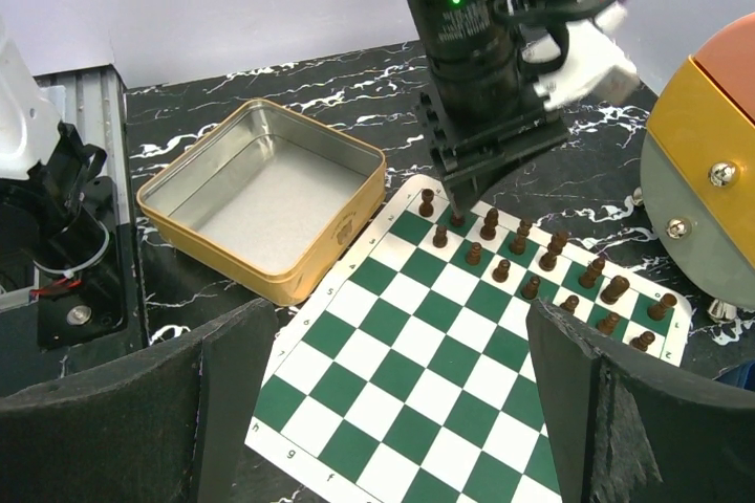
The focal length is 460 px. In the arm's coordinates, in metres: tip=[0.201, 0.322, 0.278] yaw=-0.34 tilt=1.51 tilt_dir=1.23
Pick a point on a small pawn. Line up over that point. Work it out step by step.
Small pawn: at (426, 210)
Where the gripper would land: (393, 473)
Error right in the image ≈ 0.030 m
Error up in the image ≈ 0.264 m
Image right, in the arm's axes = (cos(yaw), sin(yaw)) = (cos(-0.34), sin(-0.34)) = (0.943, -0.333)
Image up, in the arm's axes = (-sin(yaw), cos(yaw)) = (0.333, 0.943)
Move = error right × image right + error up × image up = 0.030 × (0.943, -0.333) + 0.264 × (0.333, 0.943) = (0.116, 0.239) m
Goal = tip + move = (0.201, 0.322) + (0.116, 0.239) = (0.317, 0.561) m
Distance to move = √(0.116² + 0.239²) = 0.266 m
Lined up before moving (within 0.02 m)? 0.266 ≥ 0.02, so no
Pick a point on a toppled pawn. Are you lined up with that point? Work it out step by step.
Toppled pawn: at (592, 272)
Where the gripper would land: (393, 473)
Error right in the image ≈ 0.192 m
Error up in the image ≈ 0.176 m
Image right, in the arm's axes = (cos(yaw), sin(yaw)) = (cos(-0.34), sin(-0.34)) = (0.943, -0.333)
Image up, in the arm's axes = (-sin(yaw), cos(yaw)) = (0.333, 0.943)
Move = error right × image right + error up × image up = 0.192 × (0.943, -0.333) + 0.176 × (0.333, 0.943) = (0.240, 0.102) m
Goal = tip + move = (0.201, 0.322) + (0.240, 0.102) = (0.441, 0.424) m
Distance to move = √(0.240² + 0.102²) = 0.261 m
Lined up (within 0.02 m)? 0.261 ≥ 0.02, so no
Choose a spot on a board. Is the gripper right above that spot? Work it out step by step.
Board: at (397, 419)
Where the gripper would land: (393, 473)
Error right in the image ≈ 0.003 m
Error up in the image ≈ 0.042 m
Image right, in the arm's axes = (cos(yaw), sin(yaw)) = (cos(-0.34), sin(-0.34)) = (0.943, -0.333)
Image up, in the arm's axes = (-sin(yaw), cos(yaw)) = (0.333, 0.943)
Move = error right × image right + error up × image up = 0.003 × (0.943, -0.333) + 0.042 × (0.333, 0.943) = (0.017, 0.039) m
Goal = tip + move = (0.201, 0.322) + (0.017, 0.039) = (0.218, 0.361) m
Distance to move = √(0.017² + 0.039²) = 0.043 m
Lined up (within 0.02 m)? 0.043 ≥ 0.02, so no
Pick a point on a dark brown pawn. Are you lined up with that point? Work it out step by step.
Dark brown pawn: at (658, 309)
Where the gripper would land: (393, 473)
Error right in the image ≈ 0.254 m
Error up in the image ≈ 0.143 m
Image right, in the arm's axes = (cos(yaw), sin(yaw)) = (cos(-0.34), sin(-0.34)) = (0.943, -0.333)
Image up, in the arm's axes = (-sin(yaw), cos(yaw)) = (0.333, 0.943)
Move = error right × image right + error up × image up = 0.254 × (0.943, -0.333) + 0.143 × (0.333, 0.943) = (0.287, 0.050) m
Goal = tip + move = (0.201, 0.322) + (0.287, 0.050) = (0.488, 0.372) m
Distance to move = √(0.287² + 0.050²) = 0.291 m
Lined up (within 0.02 m)? 0.291 ≥ 0.02, so no
